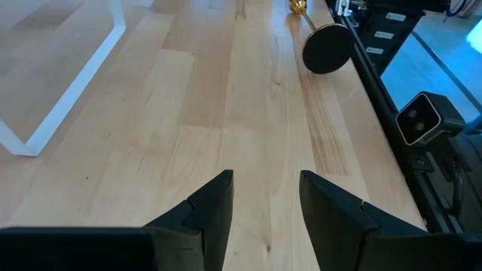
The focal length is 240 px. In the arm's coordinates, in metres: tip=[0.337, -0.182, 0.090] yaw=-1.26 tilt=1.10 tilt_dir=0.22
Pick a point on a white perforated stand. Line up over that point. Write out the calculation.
White perforated stand: pixel (28, 149)
Spot straight below the gripper: (234, 250)
Offset right in the image ~ -0.174 m
Offset up in the image ~ 0.069 m
Image right, in the arm's axes = (cos(yaw), sin(yaw)) = (cos(-1.26), sin(-1.26)) = (0.306, -0.952)
Image up, in the arm's axes = (-sin(yaw), cos(yaw)) = (0.952, 0.306)
Move = offset right * image right + offset up * image up = -0.174 * (0.306, -0.952) + 0.069 * (0.952, 0.306) = (0.012, 0.187) m
New position = tip + move = (0.337, -0.182) + (0.012, 0.187) = (0.349, 0.005) m
Distance to move = sqrt(0.012**2 + 0.187**2) = 0.187 m
Already lined up (within 0.02 m)? 0.187 >= 0.02, so no
